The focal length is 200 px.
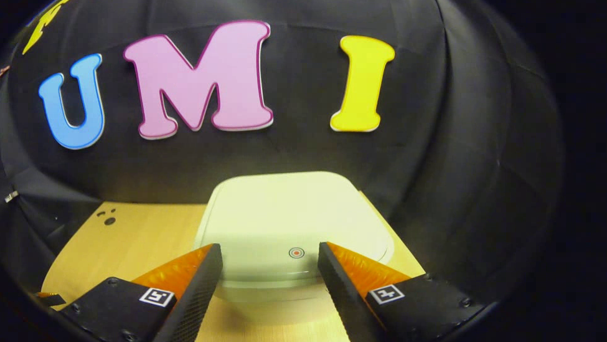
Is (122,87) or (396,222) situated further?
(396,222)

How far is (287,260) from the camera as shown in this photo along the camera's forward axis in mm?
158

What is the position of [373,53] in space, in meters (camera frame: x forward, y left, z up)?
(0.388, -0.189, 0.316)

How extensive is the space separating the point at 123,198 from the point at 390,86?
991mm

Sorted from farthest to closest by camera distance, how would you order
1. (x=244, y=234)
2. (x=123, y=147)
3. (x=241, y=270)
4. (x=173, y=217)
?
(x=173, y=217) > (x=123, y=147) > (x=244, y=234) > (x=241, y=270)

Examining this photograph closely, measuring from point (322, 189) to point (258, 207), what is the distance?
0.091 metres

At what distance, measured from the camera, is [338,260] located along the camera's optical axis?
0.404 feet

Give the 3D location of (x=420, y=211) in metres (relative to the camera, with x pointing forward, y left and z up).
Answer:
(0.661, -0.458, -0.176)

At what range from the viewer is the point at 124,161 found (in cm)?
41.3

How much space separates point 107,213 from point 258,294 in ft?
2.662

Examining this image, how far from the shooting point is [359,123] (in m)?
0.508

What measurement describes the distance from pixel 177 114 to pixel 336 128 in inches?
15.68

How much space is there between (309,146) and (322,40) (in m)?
0.309

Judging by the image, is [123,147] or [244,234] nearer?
[244,234]

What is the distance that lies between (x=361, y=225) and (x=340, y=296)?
0.117 metres

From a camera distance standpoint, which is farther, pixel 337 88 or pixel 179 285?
pixel 337 88

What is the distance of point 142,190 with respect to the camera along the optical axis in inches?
20.29

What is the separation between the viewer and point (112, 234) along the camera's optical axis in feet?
1.335

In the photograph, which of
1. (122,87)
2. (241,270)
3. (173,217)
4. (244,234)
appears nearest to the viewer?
(241,270)

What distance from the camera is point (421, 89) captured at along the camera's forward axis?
0.475 metres

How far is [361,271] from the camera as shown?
104 millimetres

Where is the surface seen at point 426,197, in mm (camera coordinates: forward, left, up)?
(635, -462, -114)

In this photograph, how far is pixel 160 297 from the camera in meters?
0.053
